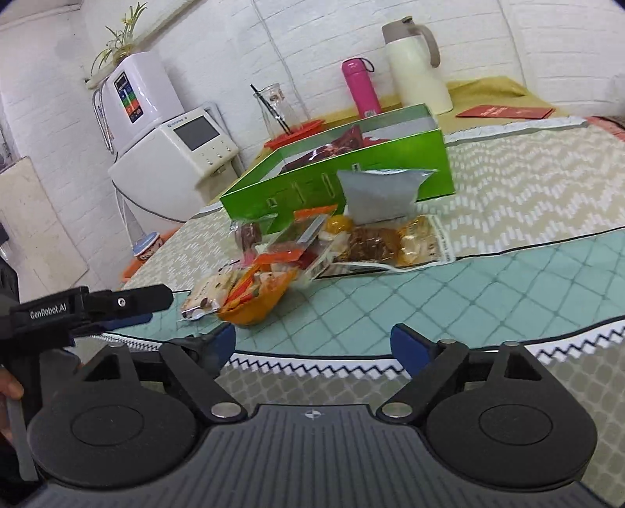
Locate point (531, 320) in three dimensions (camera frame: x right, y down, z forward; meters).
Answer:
(0.127, 0.038, 0.132)

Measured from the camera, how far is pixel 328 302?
0.226 meters

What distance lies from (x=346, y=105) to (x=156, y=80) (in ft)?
2.075

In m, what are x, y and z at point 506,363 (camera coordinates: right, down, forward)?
(0.058, 0.033, 0.069)

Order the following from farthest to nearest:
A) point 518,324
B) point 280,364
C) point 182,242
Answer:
point 182,242, point 280,364, point 518,324

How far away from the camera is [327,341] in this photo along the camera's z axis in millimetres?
193

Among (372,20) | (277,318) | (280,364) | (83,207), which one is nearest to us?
(280,364)

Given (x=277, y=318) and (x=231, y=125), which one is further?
(x=231, y=125)

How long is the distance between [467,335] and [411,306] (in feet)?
0.153

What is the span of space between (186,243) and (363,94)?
0.575 metres

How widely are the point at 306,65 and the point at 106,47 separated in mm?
795

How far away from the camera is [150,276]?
1.524 ft

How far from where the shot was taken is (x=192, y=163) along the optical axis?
78.5cm

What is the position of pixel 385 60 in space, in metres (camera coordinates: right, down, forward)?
(0.201, -0.541, 0.667)

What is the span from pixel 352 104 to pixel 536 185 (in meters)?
0.678

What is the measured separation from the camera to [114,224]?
1.002m

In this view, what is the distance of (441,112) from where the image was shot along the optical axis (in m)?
0.608

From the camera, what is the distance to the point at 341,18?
0.618 metres

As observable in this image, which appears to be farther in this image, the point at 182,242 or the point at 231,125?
the point at 231,125

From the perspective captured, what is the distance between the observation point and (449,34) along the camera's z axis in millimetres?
556

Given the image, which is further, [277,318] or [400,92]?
[400,92]

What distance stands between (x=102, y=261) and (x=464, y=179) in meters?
1.210

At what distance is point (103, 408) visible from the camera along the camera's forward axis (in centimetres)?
4.4
